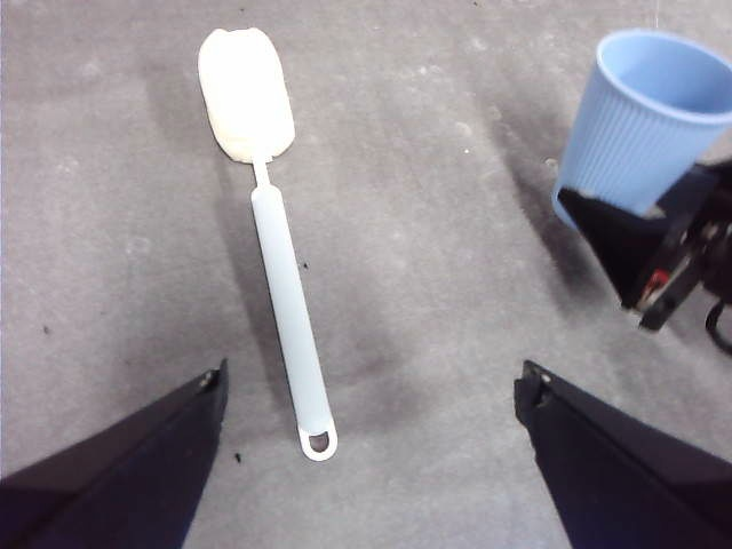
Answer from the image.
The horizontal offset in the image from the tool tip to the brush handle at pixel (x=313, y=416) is 3 centimeters to the left.
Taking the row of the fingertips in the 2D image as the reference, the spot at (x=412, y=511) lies below it.
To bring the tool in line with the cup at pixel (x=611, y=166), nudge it right.
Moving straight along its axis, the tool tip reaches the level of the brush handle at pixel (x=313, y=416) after 12 centimeters.
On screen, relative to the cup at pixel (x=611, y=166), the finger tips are lower.
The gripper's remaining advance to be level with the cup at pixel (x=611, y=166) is 19 centimeters.
